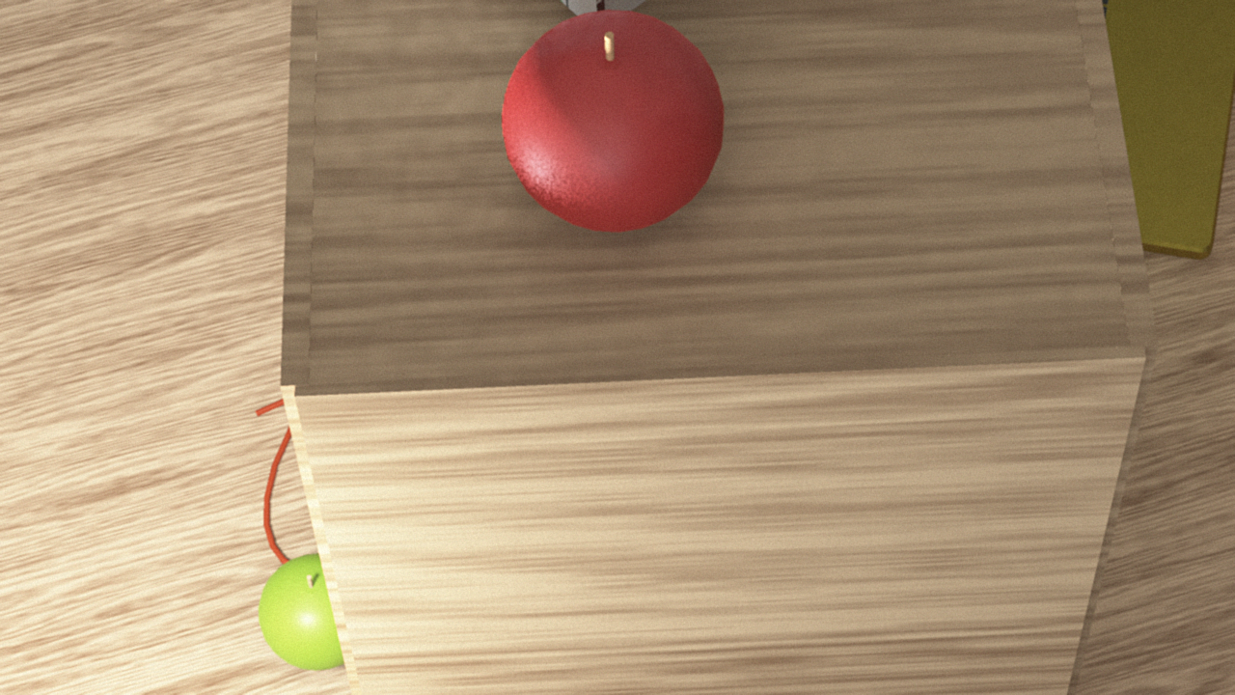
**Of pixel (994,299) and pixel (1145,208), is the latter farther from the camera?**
yep

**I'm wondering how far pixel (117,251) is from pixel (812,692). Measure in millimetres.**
843 mm

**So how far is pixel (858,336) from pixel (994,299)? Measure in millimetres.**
43 mm

